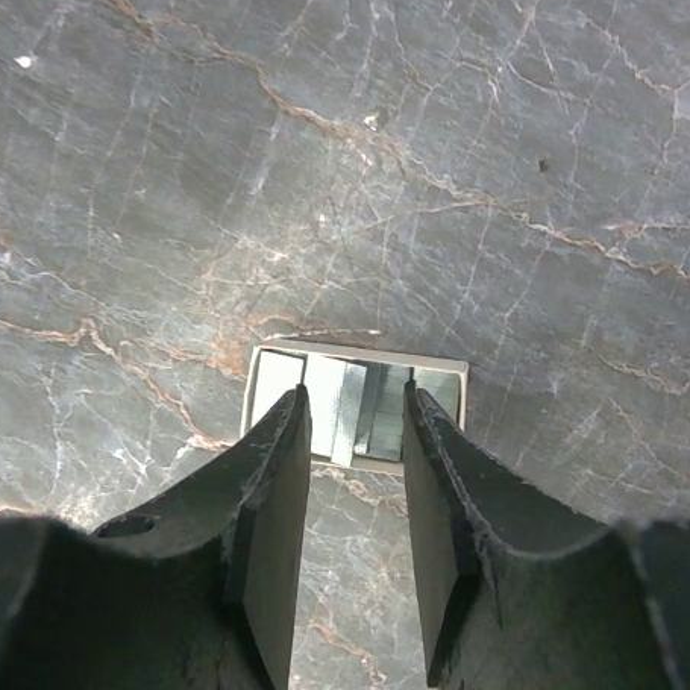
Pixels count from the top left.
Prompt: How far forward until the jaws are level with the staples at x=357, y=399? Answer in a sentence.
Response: Projected onto the approach axis, the distance from the fingertips to the staples at x=357, y=399 comes to 1.0 centimeters.

